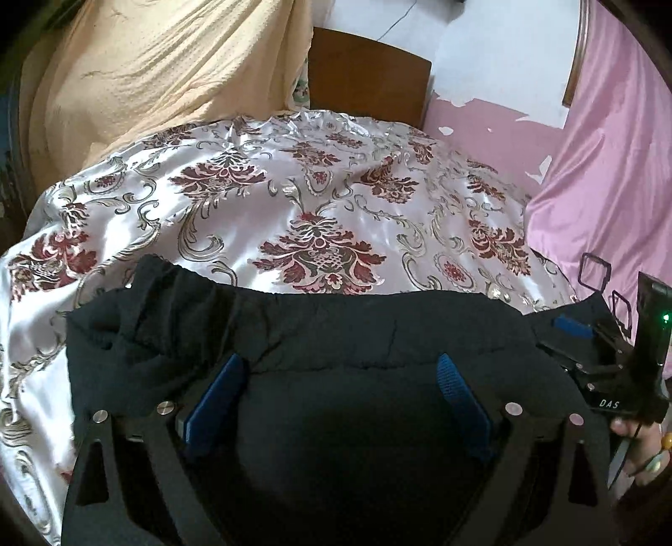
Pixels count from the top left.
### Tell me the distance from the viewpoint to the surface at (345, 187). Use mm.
454

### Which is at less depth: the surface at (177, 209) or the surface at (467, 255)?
surface at (177, 209)

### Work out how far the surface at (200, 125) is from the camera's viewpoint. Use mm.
550

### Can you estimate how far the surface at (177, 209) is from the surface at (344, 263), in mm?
236

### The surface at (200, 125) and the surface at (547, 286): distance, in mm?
918

